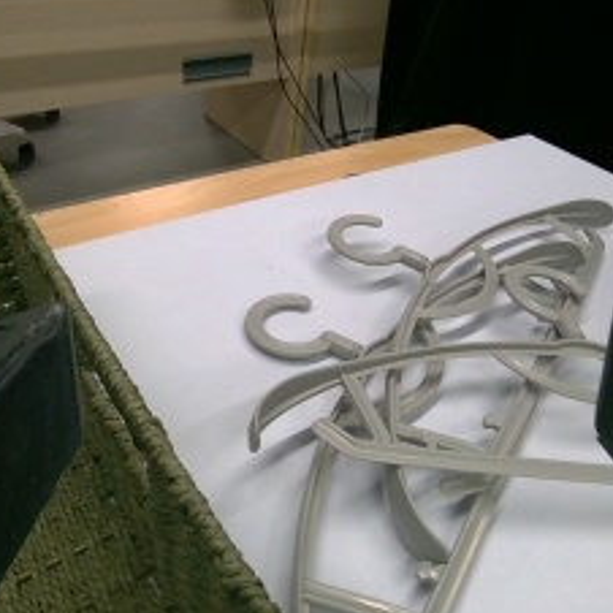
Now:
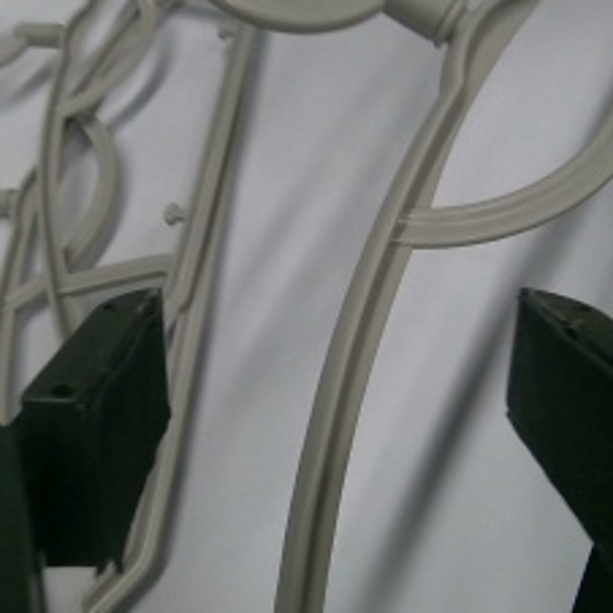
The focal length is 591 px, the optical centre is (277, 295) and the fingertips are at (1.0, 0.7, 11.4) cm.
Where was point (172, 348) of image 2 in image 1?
[464, 518]
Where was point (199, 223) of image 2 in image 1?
[511, 436]
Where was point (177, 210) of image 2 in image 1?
[495, 420]
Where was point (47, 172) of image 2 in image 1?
[398, 346]
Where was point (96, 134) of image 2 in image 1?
[431, 337]
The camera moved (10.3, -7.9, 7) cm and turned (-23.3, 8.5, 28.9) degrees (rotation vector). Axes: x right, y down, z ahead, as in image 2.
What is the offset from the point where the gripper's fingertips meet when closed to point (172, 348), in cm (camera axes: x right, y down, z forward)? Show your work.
Match in image 1: (464, 518)
Lens distortion: small
Corrected for the turn = (464, 518) rotated by (23.3, -8.5, -28.9) degrees = (389, 187)
Disparity in x = 389 − 172 = 217 px
Pixels from centre = 389 − 277 = 112 px
Depth = (focal length × move right − pixels from centre × move ahead) ÷ disparity = (591 × 10.3 − 112 × 7) ÷ 217 = (6087.3 − 784) ÷ 217 = 5303.3 ÷ 217 = 24.4 cm
Right of the camera = (x − centre x) × depth ÷ focal length = (172 − 277) × 24.4 ÷ 591 = -4.3 cm
Down from the camera = (y − centre y) × depth ÷ focal length = (348 − 295) × 24.4 ÷ 591 = 2.2 cm
Offset = (right, down, depth) − fingertips = (-4.3, 2.2, 24.4) − (1.0, 0.7, 11.4) = (-5.3, 1.5, 13.0) cm
Would the fingertips close on that exact spot? no
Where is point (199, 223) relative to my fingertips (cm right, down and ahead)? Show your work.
Match in image 1: (511, 436)
Lens distortion: small
Corrected for the turn = (511, 436) rotated by (23.3, -8.5, -28.9) degrees = (399, 94)
Disparity in x = 399 − 199 = 200 px
Pixels from centre = 399 − 277 = 122 px
Depth = (focal length × move right − pixels from centre × move ahead) ÷ disparity = (591 × 10.3 − 122 × 7) ÷ 200 = (6087.3 − 854) ÷ 200 = 5233.3 ÷ 200 = 26.2 cm
Right of the camera = (x − centre x) × depth ÷ focal length = (199 − 277) × 26.2 ÷ 591 = -3.5 cm
Down from the camera = (y − centre y) × depth ÷ focal length = (223 − 295) × 26.2 ÷ 591 = -3.2 cm
Offset = (right, down, depth) − fingertips = (-3.5, -3.2, 26.2) − (1.0, 0.7, 11.4) = (-4.5, -3.9, 14.8) cm
Would the fingertips close on that exact spot? no
